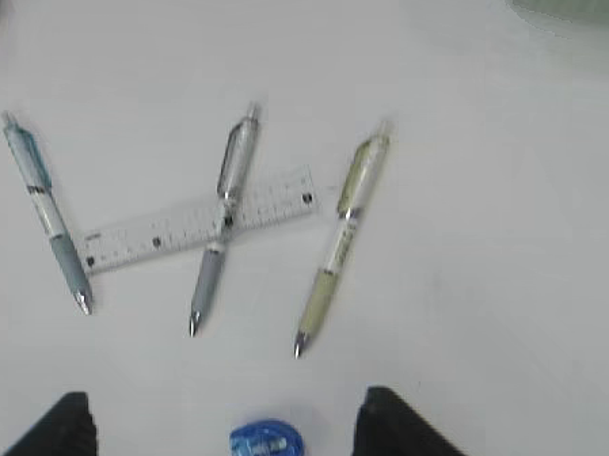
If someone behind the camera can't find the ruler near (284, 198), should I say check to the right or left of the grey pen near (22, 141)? right
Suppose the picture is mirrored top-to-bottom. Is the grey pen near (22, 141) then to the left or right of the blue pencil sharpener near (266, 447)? left
